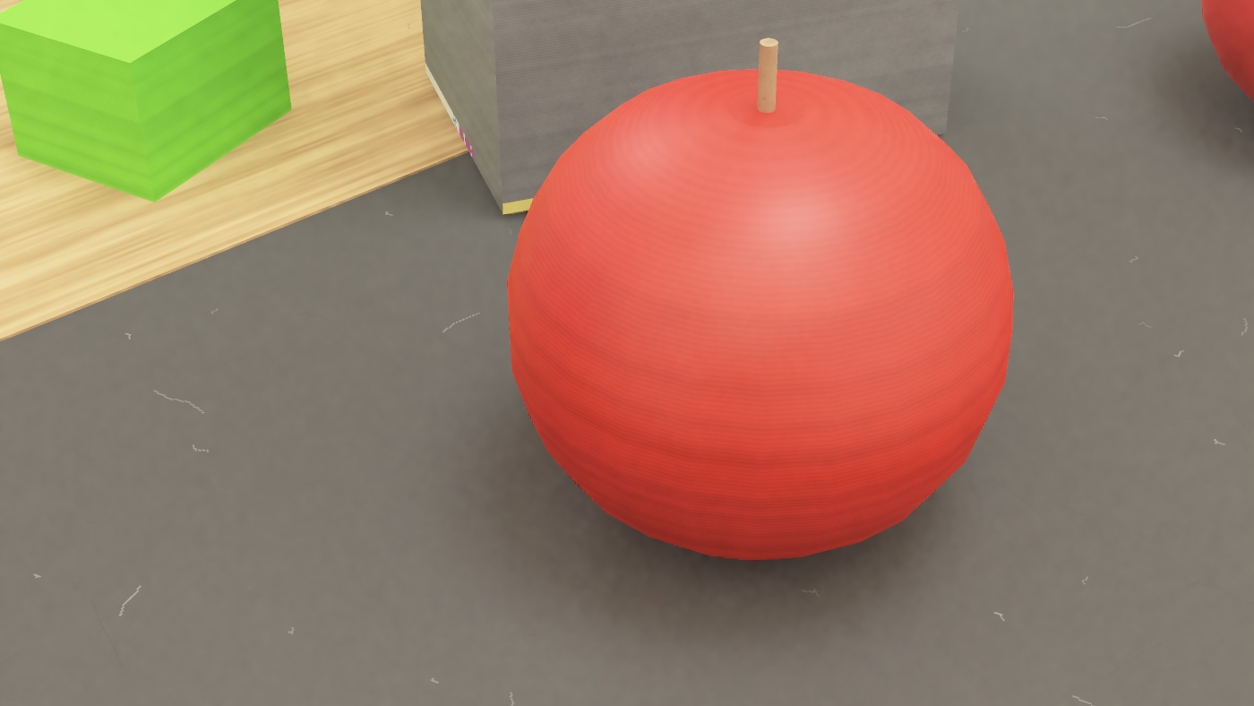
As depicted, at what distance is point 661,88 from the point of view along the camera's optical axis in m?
0.282

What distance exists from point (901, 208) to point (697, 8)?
0.115 metres

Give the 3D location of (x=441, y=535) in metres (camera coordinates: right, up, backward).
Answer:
(-0.029, -0.028, -0.300)

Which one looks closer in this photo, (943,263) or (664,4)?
(943,263)

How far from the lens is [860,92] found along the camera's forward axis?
0.910 ft

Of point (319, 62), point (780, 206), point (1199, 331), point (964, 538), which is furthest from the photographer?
point (319, 62)

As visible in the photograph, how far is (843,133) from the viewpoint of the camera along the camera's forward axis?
264 millimetres

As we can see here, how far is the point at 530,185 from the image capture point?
0.371 m

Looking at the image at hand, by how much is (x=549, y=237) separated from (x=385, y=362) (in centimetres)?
7.7

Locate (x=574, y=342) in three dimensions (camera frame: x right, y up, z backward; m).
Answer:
(-0.007, 0.001, -0.262)

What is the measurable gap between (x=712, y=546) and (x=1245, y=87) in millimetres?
179

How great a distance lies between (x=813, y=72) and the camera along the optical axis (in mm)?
378

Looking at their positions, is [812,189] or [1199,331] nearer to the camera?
[812,189]

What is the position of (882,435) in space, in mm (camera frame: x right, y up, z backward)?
(34, -11, -258)

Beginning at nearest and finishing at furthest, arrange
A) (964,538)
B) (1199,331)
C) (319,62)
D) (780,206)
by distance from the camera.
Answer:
(780,206) → (964,538) → (1199,331) → (319,62)

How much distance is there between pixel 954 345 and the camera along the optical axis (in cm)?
26.0

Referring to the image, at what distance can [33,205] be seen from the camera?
378mm

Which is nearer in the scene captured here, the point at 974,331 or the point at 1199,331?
the point at 974,331

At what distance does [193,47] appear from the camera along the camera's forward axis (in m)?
0.375

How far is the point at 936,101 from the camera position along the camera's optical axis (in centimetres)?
39.2

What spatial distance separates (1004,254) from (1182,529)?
5.8 cm

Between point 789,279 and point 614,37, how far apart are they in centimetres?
12.1

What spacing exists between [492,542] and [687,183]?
72 mm
